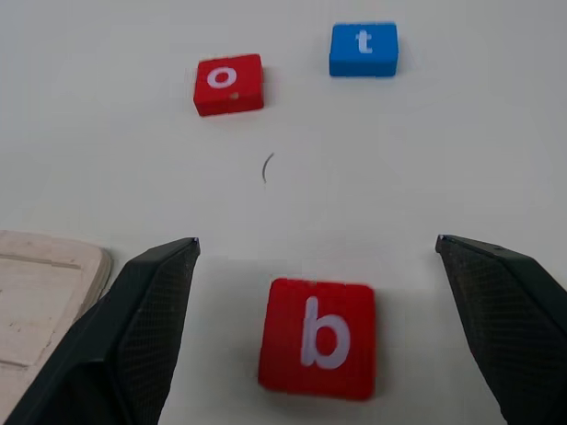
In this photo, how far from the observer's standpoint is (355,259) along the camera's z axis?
123 millimetres

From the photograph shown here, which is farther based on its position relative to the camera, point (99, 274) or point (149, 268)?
point (99, 274)

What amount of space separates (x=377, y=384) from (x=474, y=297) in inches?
1.48

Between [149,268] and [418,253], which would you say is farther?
[418,253]

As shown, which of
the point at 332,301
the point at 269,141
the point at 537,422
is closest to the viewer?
the point at 537,422

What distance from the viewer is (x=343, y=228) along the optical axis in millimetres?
131

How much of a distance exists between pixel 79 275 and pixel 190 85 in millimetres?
106

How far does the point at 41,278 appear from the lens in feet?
0.423

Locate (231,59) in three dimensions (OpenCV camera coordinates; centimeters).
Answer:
(-2.5, -7.5, 17.8)

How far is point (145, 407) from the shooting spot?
66 millimetres

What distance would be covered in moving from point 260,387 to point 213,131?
0.110m

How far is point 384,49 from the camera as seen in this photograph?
0.551 ft

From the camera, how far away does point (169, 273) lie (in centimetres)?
7.9

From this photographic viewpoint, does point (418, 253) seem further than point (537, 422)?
Yes

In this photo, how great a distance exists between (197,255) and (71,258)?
2.51 inches

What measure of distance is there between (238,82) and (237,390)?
0.427 ft

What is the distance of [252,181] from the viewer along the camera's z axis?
14.8 cm

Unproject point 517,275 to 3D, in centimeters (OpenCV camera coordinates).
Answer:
(4.6, 1.2, 7.1)

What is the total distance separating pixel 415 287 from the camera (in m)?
0.116

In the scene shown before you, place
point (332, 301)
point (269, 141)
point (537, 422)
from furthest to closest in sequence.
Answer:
point (269, 141), point (332, 301), point (537, 422)

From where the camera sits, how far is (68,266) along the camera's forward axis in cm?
13.0

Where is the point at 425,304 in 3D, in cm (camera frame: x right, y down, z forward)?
(4.4, 2.8, 11.2)

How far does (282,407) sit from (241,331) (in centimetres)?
2.4
